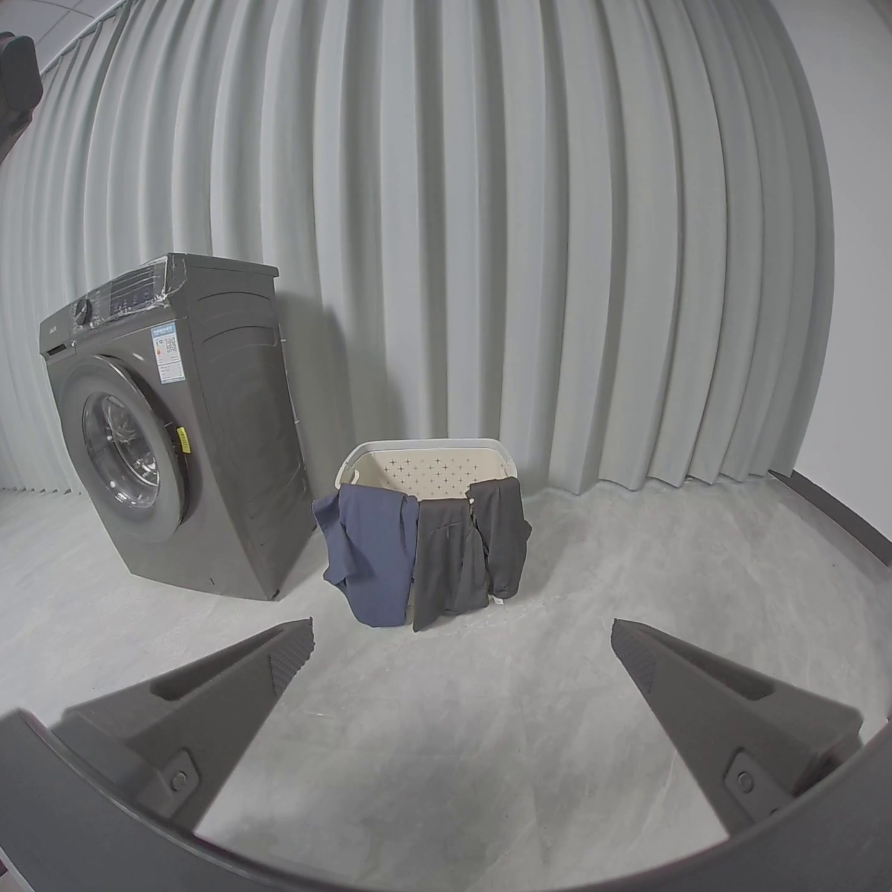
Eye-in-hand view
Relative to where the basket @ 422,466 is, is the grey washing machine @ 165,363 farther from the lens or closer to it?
Closer.
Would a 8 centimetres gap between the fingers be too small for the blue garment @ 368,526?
Yep.
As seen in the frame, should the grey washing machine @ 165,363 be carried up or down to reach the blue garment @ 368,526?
Down.
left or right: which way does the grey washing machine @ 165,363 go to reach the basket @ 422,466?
Right.
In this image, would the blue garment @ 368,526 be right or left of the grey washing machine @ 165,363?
Right.
